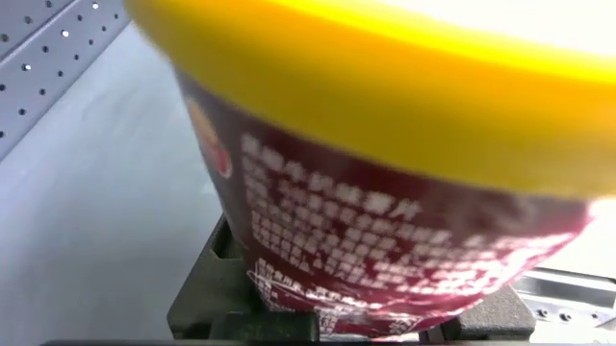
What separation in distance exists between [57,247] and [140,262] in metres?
0.05

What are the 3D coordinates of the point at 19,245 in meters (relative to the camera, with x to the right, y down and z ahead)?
(-0.181, 0.041, 0.200)

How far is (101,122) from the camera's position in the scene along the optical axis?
260mm

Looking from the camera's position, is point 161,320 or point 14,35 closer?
point 161,320

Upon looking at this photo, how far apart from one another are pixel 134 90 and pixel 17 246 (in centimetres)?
15.3

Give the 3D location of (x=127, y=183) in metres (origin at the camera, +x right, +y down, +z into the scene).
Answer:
(-0.130, 0.002, 0.230)

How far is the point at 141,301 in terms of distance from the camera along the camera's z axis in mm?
188

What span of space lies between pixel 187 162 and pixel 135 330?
119mm

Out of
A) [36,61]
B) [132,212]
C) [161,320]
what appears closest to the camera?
[161,320]

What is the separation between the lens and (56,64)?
0.28 m

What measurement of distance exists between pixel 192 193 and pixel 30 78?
6.71 inches

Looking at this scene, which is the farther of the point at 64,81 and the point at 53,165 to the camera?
the point at 64,81

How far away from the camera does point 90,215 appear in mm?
214

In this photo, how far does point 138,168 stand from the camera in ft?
0.78

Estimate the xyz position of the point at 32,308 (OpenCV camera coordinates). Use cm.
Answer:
(-15.7, 7.3, 18.2)

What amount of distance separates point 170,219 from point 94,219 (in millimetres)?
50

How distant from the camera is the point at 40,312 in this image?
181mm

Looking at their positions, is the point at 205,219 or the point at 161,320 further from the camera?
the point at 205,219

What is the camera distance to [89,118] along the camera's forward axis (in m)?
0.26

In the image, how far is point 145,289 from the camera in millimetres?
192

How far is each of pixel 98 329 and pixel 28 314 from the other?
0.04 m

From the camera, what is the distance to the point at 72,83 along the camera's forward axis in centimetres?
29.5

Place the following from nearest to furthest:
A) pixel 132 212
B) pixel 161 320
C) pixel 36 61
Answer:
pixel 161 320, pixel 132 212, pixel 36 61
